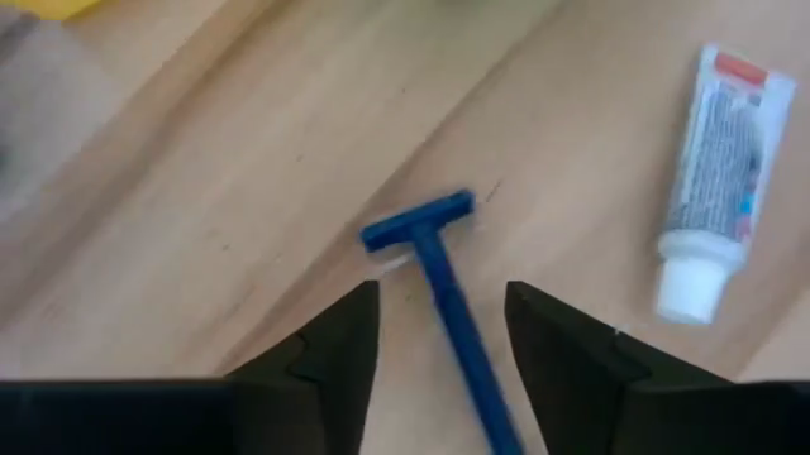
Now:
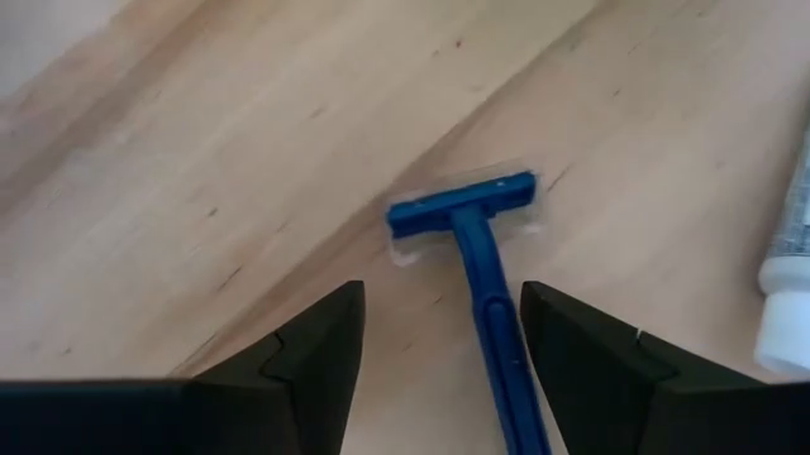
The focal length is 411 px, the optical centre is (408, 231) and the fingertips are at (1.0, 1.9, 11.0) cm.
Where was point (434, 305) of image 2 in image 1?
[404, 302]
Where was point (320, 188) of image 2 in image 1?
[306, 219]
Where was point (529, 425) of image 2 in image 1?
[495, 406]
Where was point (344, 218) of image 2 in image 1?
[328, 240]
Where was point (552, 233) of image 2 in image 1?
[494, 232]
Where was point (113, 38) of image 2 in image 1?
[128, 119]
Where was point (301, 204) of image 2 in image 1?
[293, 233]
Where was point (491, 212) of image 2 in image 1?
[441, 224]
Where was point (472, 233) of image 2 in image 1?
[428, 242]
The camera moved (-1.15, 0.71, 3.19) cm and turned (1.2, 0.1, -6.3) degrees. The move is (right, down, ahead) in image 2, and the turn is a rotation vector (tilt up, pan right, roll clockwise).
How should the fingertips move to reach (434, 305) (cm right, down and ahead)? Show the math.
Same point in image 1: (404, 302)
Lens distortion: small
Corrected for the turn = (404, 302) rotated by (-1.2, -0.1, 6.3) degrees = (395, 310)
Parallax in x = 395 − 434 = -39 px
Pixels from centre = 395 − 408 = -13 px
Depth = (focal length × move right − pixels from centre × move ahead) / parallax = (411 × (-1.15) − (-13) × 3.19) / (-39) = (-472.65 − (-41.47)) / (-39) = -431.18 / (-39) = 11.1 cm
Right of the camera = (x − centre x) × depth / focal length = (434 − 408) × 11.1 / 411 = 0.7 cm
Down from the camera = (y − centre y) × depth / focal length = (305 − 231) × 11.1 / 411 = 2.0 cm
From the fingertips = (right, down, depth) − fingertips = (0.7, 2.0, 11.1) − (1.0, 1.9, 11.0) = (-0.3, 0.1, 0.1) cm
Would closing now pinch that exact spot? yes
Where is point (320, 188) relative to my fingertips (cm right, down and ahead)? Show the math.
Same point in image 1: (306, 219)
Lens distortion: small
Corrected for the turn = (306, 219) rotated by (-1.2, -0.1, 6.3) degrees = (307, 216)
Parallax in y = 216 − 188 = 28 px
Pixels from centre = 216 − 231 = -15 px
Depth = (focal length × move down − pixels from centre × move ahead) / parallax = (411 × 0.71 − (-15) × 3.19) / 28 = (291.81 − (-47.85)) / 28 = 339.66 / 28 = 12.1 cm
Right of the camera = (x − centre x) × depth / focal length = (320 − 408) × 12.1 / 411 = -2.6 cm
Down from the camera = (y − centre y) × depth / focal length = (188 − 231) × 12.1 / 411 = -1.3 cm
From the fingertips = (right, down, depth) − fingertips = (-2.6, -1.3, 12.1) − (1.0, 1.9, 11.0) = (-3.6, -3.2, 1.1) cm
Would closing now pinch that exact spot? no
